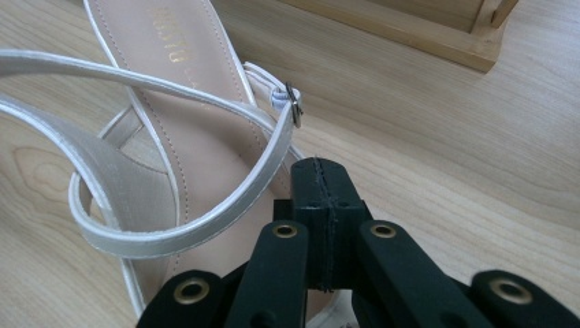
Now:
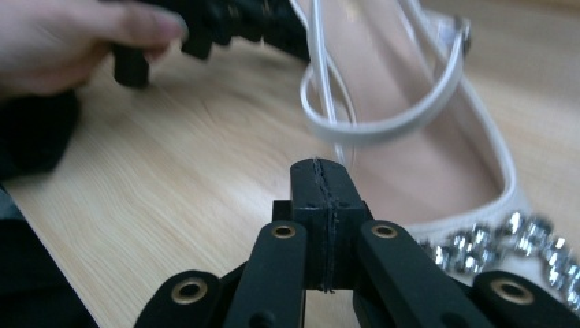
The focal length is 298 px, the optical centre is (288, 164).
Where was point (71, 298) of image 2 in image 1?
out of view
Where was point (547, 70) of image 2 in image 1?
[402, 116]
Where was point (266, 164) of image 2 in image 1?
[84, 242]
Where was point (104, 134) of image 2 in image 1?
out of view
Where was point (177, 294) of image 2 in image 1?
on the gripper
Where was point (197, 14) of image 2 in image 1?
out of view
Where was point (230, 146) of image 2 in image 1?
[41, 217]
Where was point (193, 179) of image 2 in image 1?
out of view
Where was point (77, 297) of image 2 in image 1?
out of view
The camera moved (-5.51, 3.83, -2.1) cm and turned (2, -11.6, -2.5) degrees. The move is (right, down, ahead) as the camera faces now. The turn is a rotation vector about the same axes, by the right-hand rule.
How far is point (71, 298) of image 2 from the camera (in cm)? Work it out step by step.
Same point in image 1: out of view, so can't triangulate
Estimated depth ≈ 16.0 cm
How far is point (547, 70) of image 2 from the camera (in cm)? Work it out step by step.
Same point in image 1: (402, 116)
Lens distortion: small
With the camera's turn undone = (402, 116) rotated by (-2, 11.6, 2.5) degrees = (479, 129)
Parallax in x = 479 - 547 = -68 px
Pixels from centre = 479 - 288 = 191 px
Depth = (focal length · move right - pixels from centre · move ahead) / parallax = (298 · (-5.51) - 191 · (-2.1)) / (-68) = (-1641.98 - (-401.1)) / (-68) = -1240.88 / (-68) = 18.2 cm
